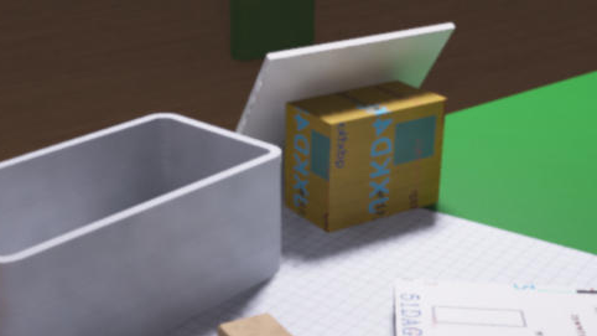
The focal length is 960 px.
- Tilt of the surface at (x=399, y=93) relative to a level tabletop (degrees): 0
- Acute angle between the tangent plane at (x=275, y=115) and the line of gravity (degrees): 33
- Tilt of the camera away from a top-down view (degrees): 68
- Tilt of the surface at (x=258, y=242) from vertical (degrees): 0
